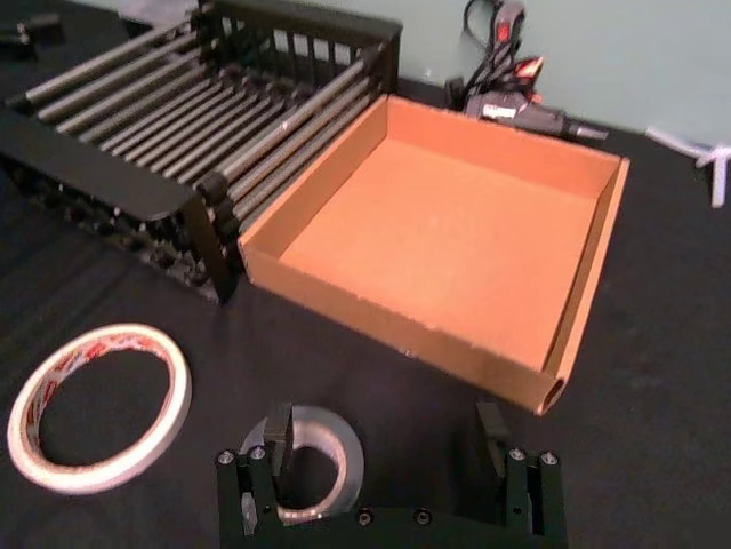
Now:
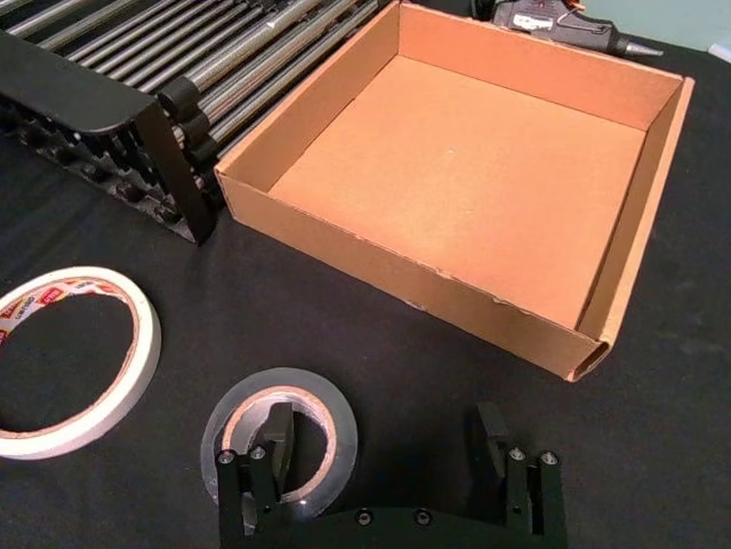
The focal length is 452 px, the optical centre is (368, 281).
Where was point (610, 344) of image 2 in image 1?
[565, 380]
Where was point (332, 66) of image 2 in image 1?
[333, 153]
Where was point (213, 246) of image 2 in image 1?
[234, 305]
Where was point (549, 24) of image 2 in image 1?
[513, 113]
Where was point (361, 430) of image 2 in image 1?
[366, 457]
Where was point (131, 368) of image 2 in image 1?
[169, 411]
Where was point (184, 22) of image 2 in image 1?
[202, 111]
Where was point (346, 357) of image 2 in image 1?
[351, 397]
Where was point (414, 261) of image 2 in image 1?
[405, 315]
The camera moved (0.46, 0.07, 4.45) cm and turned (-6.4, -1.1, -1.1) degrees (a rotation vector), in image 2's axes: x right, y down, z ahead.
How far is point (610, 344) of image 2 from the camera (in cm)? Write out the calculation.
Match in image 1: (565, 380)
Lens distortion: small
Corrected for the turn = (565, 380) rotated by (6.4, 1.1, 1.1) degrees = (570, 333)
Parallax in x = 570 − 610 = -40 px
Pixels from centre = 570 − 368 = 202 px
Depth = (focal length × move right − pixels from centre × move ahead) ÷ parallax = (452 × 0.46 − 202 × 4.45) ÷ (-40) = (207.92 − 898.9) ÷ (-40) = -690.98 ÷ (-40) = 17.3 cm
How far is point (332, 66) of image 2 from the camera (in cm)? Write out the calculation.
Match in image 1: (333, 153)
Lens distortion: small
Corrected for the turn = (333, 153) rotated by (6.4, 1.1, 1.1) degrees = (344, 96)
Parallax in y = 96 − 66 = 30 px
Pixels from centre = 96 − 281 = -185 px
Depth = (focal length × move down − pixels from centre × move ahead) ÷ parallax = (452 × 0.07 − (-185) × 4.45) ÷ 30 = (31.64 − (-823.25)) ÷ 30 = 854.89 ÷ 30 = 28.5 cm
